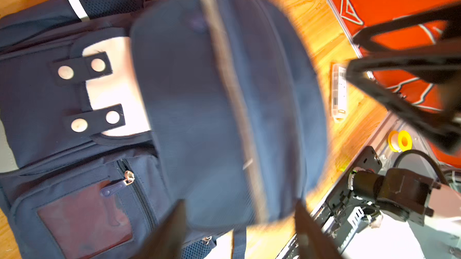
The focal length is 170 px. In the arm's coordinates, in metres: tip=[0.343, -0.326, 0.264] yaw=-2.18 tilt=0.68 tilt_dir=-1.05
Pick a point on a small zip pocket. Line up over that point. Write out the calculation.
Small zip pocket: at (84, 219)
Where the gripper would land: (194, 156)
Gap right in the image ≈ -0.134 m
Gap up in the image ≈ -0.056 m
Image right, in the arm's axes = (cos(yaw), sin(yaw)) = (cos(-2.18), sin(-2.18)) = (-0.572, -0.820)
Image up, in the arm's axes = (-sin(yaw), cos(yaw)) = (0.820, -0.572)
Move = gap right · image right + gap up · image up = -0.134 · (-0.572, -0.820) + (-0.056) · (0.820, -0.572) = (0.031, 0.142) m
Target = tip + move = (0.343, -0.326) + (0.031, 0.142) = (0.374, -0.184) m
Distance to move = √(0.031² + 0.142²) = 0.145 m
Lined up before the move (within 0.02 m)? 0.145 ≥ 0.02, so no
